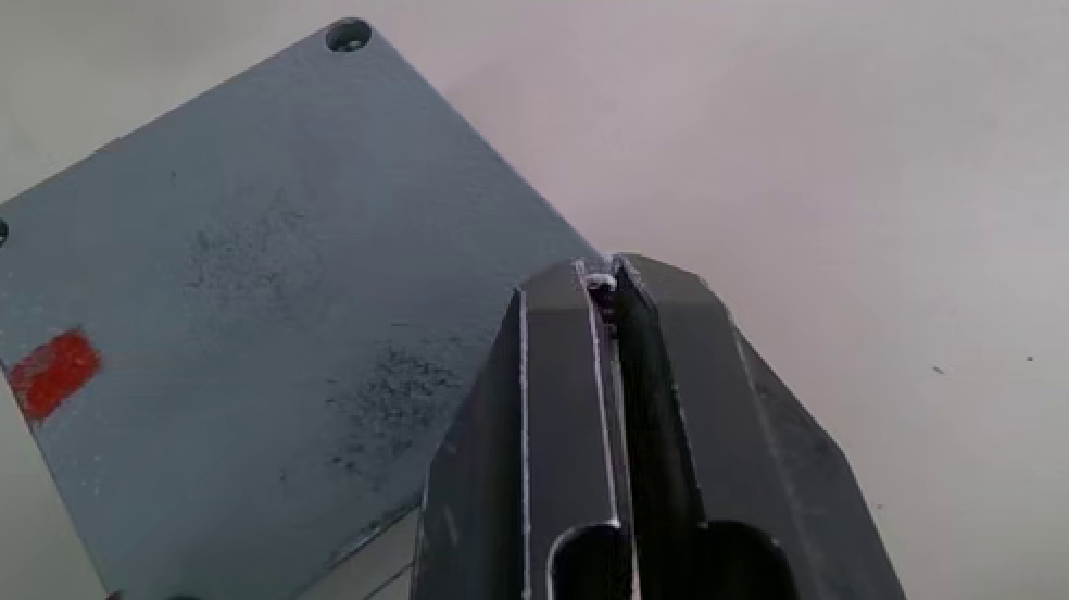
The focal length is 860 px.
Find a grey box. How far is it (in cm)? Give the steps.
Pixel: (240, 311)
Edge pixels: (67, 508), (577, 234)
Apparent span = sqrt((577 - 67)^2 + (508 - 234)^2) = 579 px
True span ≈ 7.0 cm
Distance = focal length * true span / apparent span = 860 * 7.0 / 579 = 10.4 cm
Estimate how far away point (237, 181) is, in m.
0.124
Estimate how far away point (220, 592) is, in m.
0.092
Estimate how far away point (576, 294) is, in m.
0.098
